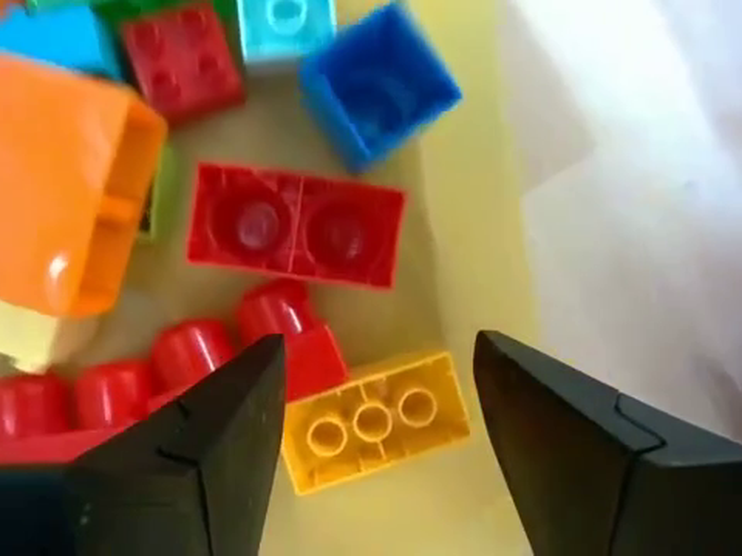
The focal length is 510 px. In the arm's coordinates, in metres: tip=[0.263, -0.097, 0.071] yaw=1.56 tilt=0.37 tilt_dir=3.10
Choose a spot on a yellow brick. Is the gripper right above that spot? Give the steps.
Yellow brick: at (370, 417)
Going straight down, the gripper lands at: (369, 328)
Gap right in the picture ≈ -0.001 m
Gap up in the picture ≈ -0.028 m
Picture right, in the arm's axes = (cos(yaw), sin(yaw)) = (cos(1.56), sin(1.56)) = (0.011, 1.000)
Picture up, in the arm's axes = (-sin(yaw), cos(yaw)) = (-1.000, 0.011)
Move = gap right × picture right + gap up × picture up = -0.001 × (0.011, 1.000) + (-0.028) × (-1.000, 0.011) = (0.028, -0.001) m
New position = tip + move = (0.263, -0.097) + (0.028, -0.001) = (0.291, -0.098) m
Length of the move = √(0.028² + (-0.001)²) = 0.028 m
Lined up (within 0.02 m)? 0.028 ≥ 0.02, so no
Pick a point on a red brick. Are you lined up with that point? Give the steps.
Red brick: at (297, 224)
Going straight down, the gripper lands at: (369, 328)
Gap right in the picture ≈ -0.023 m
Gap up in the picture ≈ 0.035 m
Picture right, in the arm's axes = (cos(yaw), sin(yaw)) = (cos(1.56), sin(1.56)) = (0.011, 1.000)
Picture up, in the arm's axes = (-sin(yaw), cos(yaw)) = (-1.000, 0.011)
Move = gap right × picture right + gap up × picture up = -0.023 × (0.011, 1.000) + 0.035 × (-1.000, 0.011) = (-0.035, -0.023) m
New position = tip + move = (0.263, -0.097) + (-0.035, -0.023) = (0.228, -0.120) m
Length of the move = √((-0.035)² + (-0.023)²) = 0.042 m
Lined up (within 0.02 m)? 0.042 ≥ 0.02, so no
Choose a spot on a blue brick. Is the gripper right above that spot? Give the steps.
Blue brick: at (377, 85)
Going straight down, the gripper lands at: (369, 328)
Gap right in the picture ≈ 0.001 m
Gap up in the picture ≈ 0.081 m
Picture right, in the arm's axes = (cos(yaw), sin(yaw)) = (cos(1.56), sin(1.56)) = (0.011, 1.000)
Picture up, in the arm's axes = (-sin(yaw), cos(yaw)) = (-1.000, 0.011)
Move = gap right × picture right + gap up × picture up = 0.001 × (0.011, 1.000) + 0.081 × (-1.000, 0.011) = (-0.081, 0.002) m
New position = tip + move = (0.263, -0.097) + (-0.081, 0.002) = (0.182, -0.095) m
Length of the move = √((-0.081)² + 0.002²) = 0.081 m
Lined up (within 0.02 m)? 0.081 ≥ 0.02, so no
